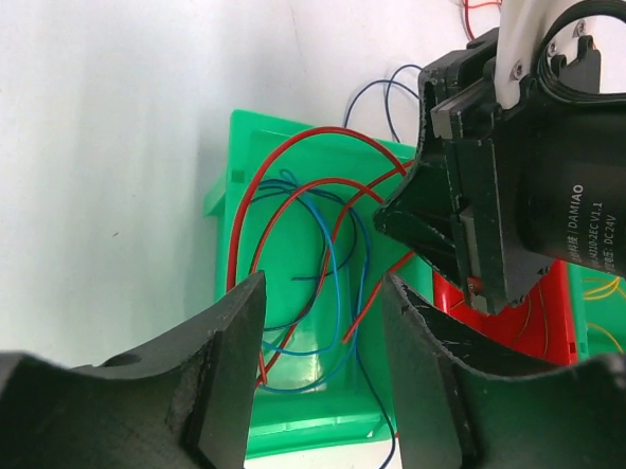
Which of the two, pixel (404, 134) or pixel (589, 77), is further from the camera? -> pixel (404, 134)
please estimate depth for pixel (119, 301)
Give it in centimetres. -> about 23.9 cm
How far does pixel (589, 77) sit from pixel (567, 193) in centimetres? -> about 5.5 cm
